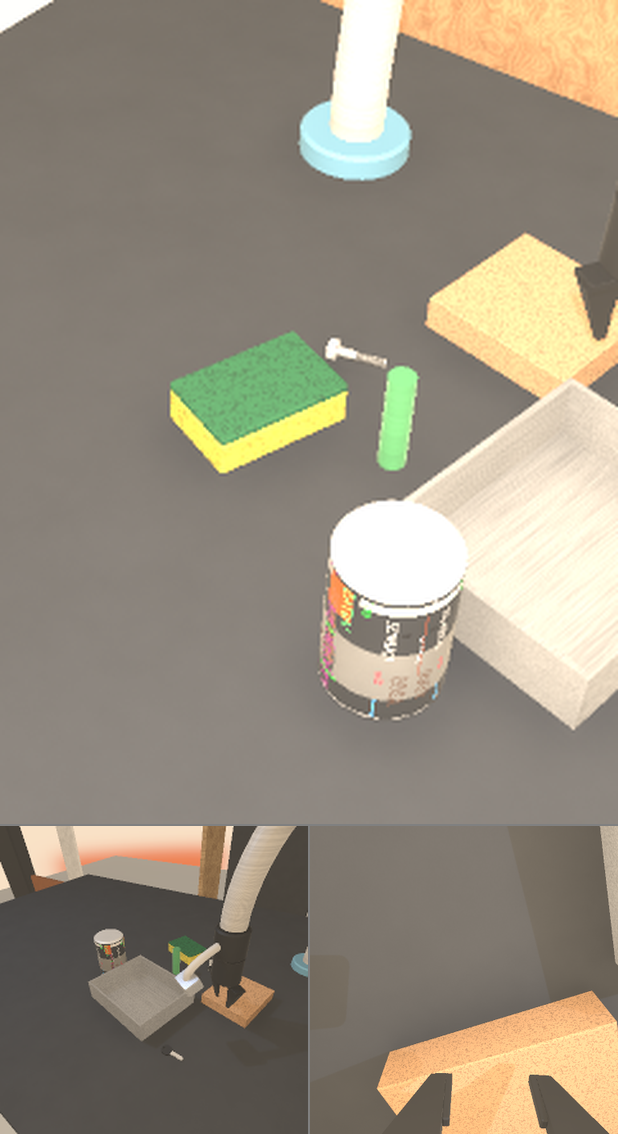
Question: I want the one farther from the camera, point x=604, y=839 or point x=371, y=964.
Answer: Point x=371, y=964

Question: How far into the scene is the box at x=507, y=1061, counting from the camera, in centimetres?
Answer: 12.4 cm

Question: Camera-to-point x=511, y=953 range, in centimetres?
Answer: 12.9 cm

Question: Is point x=351, y=894 further away from the camera than point x=482, y=1035? (Y/N)
Answer: N

Question: Where along the depth axis is point x=524, y=1049, counting from the camera, in centimetres?
Answer: 12.1 cm

Question: what is distance between the box at x=507, y=1061 and point x=434, y=901
I need it in centimetres.
Answer: 7.6 cm

